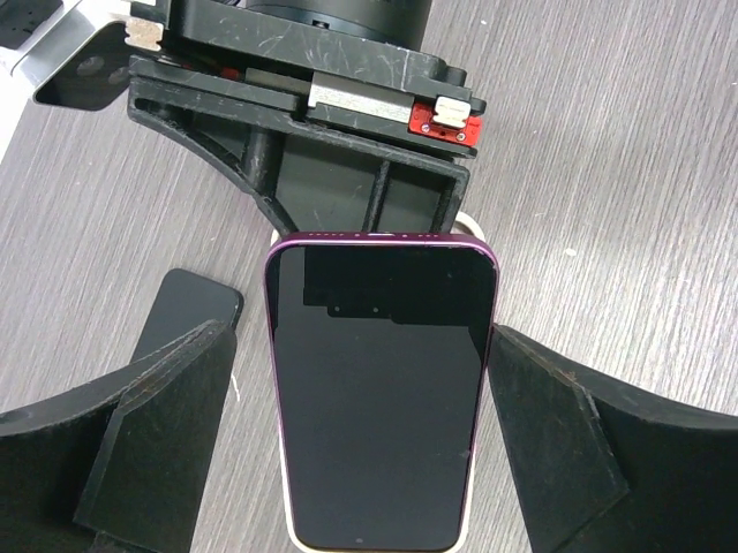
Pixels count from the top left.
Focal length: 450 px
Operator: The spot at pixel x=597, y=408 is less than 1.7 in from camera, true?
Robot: No
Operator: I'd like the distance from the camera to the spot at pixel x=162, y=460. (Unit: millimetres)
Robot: 96
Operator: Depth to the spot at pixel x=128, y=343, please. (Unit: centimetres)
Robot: 35.1
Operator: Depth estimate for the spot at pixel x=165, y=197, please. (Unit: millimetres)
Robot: 366
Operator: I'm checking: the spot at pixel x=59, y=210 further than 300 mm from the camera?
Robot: Yes
